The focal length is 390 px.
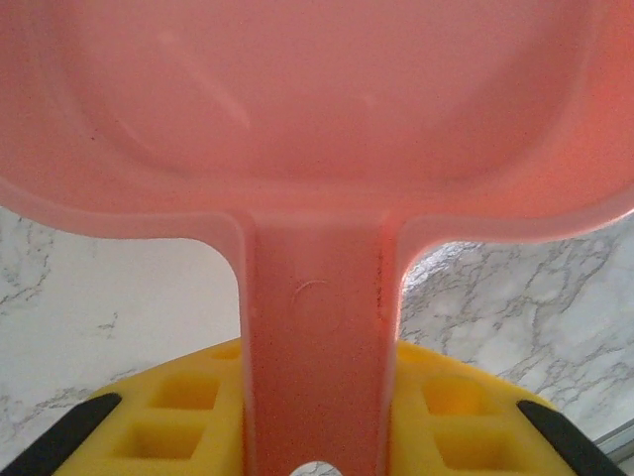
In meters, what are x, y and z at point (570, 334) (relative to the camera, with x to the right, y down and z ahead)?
(0.126, 0.048, 0.189)

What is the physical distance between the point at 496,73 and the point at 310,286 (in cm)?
6.1

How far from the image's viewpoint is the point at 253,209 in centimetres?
6.3

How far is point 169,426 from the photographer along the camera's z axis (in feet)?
0.205

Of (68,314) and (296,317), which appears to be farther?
(68,314)

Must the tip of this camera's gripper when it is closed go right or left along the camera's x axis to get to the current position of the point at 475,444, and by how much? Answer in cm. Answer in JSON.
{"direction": "right", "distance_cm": 2.4}

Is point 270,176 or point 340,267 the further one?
point 270,176

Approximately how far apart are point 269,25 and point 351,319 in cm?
6.2

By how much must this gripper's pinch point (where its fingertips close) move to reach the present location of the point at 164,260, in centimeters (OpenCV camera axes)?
(-6.9, -1.9, 7.9)

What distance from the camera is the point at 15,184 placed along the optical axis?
6.2 centimetres

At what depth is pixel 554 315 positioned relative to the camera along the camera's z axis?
0.610 feet

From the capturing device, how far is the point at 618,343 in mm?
191

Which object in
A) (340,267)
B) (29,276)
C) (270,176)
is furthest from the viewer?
(29,276)

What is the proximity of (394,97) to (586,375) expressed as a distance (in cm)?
19.5

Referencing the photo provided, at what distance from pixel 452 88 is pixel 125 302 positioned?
0.165 metres

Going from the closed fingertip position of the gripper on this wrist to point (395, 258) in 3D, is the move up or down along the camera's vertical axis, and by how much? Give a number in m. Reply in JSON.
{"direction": "up", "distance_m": 0.026}

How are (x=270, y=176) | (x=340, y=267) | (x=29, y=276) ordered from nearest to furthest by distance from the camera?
(x=340, y=267)
(x=270, y=176)
(x=29, y=276)

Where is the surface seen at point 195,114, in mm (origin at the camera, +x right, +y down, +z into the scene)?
(-26, -27, 85)

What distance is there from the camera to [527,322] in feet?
0.613

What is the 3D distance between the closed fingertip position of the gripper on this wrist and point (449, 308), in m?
0.108

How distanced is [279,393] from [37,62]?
8.1 cm

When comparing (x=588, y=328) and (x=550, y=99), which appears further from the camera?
(x=588, y=328)

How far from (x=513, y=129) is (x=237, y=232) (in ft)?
0.209

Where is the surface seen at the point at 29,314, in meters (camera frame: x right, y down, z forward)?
(-0.135, 0.037, 0.181)

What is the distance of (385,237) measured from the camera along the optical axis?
6.0cm

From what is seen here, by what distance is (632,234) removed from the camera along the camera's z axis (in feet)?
0.571

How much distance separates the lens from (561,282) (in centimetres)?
18.1
